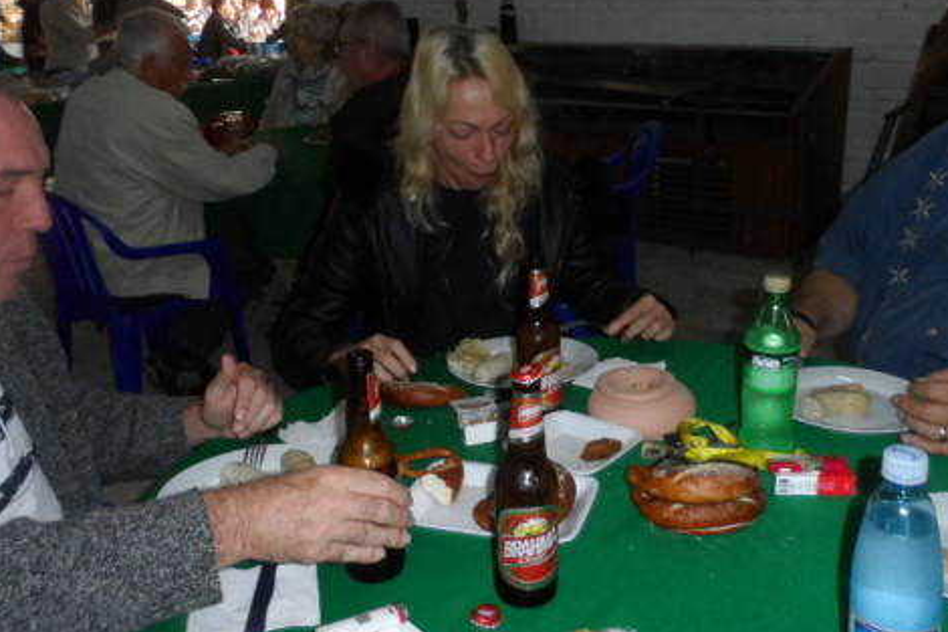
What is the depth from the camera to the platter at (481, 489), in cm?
102.2
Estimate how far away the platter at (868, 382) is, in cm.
127.2
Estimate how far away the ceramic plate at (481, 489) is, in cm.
102.2
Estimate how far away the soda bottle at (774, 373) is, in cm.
115.0
